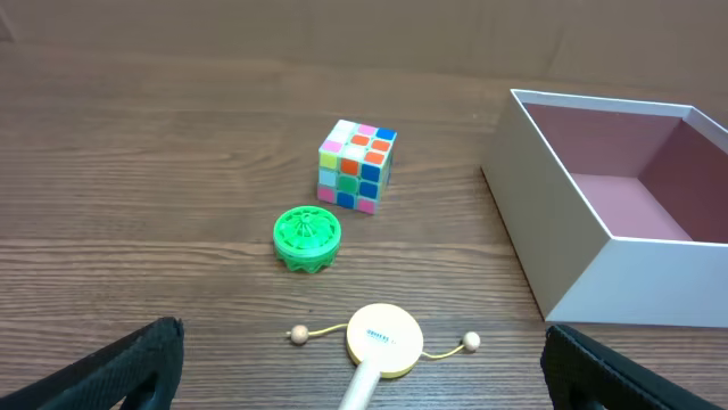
What's the range from the camera to the handle @ 361,387?

It's about 21.1 centimetres away.

depth of the green ridged disc @ 306,237

I'd estimate 27.9 centimetres.

From the camera, how far is the colour cube @ 357,167?

About 30.6 centimetres.

